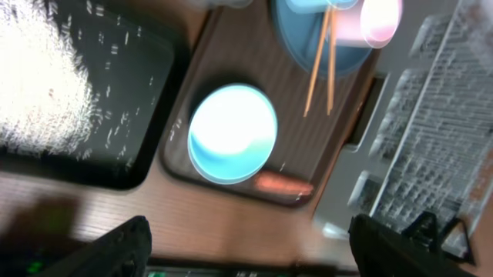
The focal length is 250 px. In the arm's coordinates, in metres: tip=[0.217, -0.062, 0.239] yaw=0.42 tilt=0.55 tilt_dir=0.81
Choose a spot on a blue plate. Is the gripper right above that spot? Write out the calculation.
Blue plate: at (233, 123)
Spot straight below the gripper: (147, 121)
Error right in the picture ≈ 0.111 m
Error up in the picture ≈ -0.010 m
Picture right, in the arm's axes = (cos(yaw), sin(yaw)) = (cos(0.42), sin(0.42)) = (0.913, 0.408)
Picture up, in the arm's axes = (-sin(yaw), cos(yaw)) = (-0.408, 0.913)
Move = error right × picture right + error up × picture up = 0.111 × (0.913, 0.408) + (-0.010) × (-0.408, 0.913) = (0.105, 0.036) m
New position = tip + move = (0.217, -0.062) + (0.105, 0.036) = (0.322, -0.026) m
Length of the move = √(0.105² + 0.036²) = 0.111 m
Lined up (within 0.02 m)? 0.111 ≥ 0.02, so no
